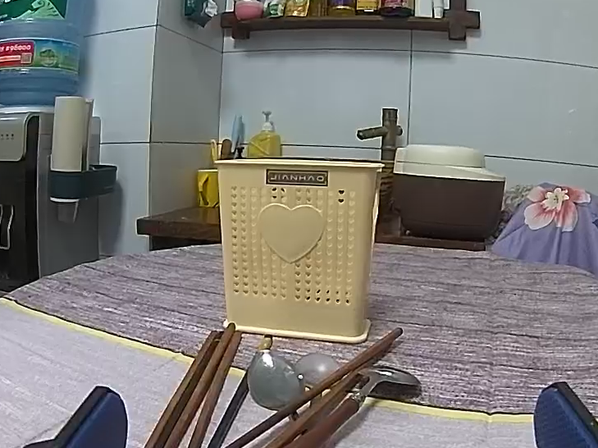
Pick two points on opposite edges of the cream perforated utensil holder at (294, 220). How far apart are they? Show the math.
True span: about 13.0 cm
Edges: (222, 243), (370, 253)
Apparent span = sqrt((370 - 222)^2 + (253 - 243)^2) = 148 px
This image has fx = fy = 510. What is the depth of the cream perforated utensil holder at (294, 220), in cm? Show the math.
Distance = focal length * true span / apparent span = 510 * 13.0 / 148 = 44.8 cm
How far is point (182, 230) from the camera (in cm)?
111.1
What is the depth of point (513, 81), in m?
1.343
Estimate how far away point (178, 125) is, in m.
1.295
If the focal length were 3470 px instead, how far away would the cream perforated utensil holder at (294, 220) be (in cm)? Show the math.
Distance = focal length * true span / apparent span = 3470 * 13.0 / 148 = 304.8 cm
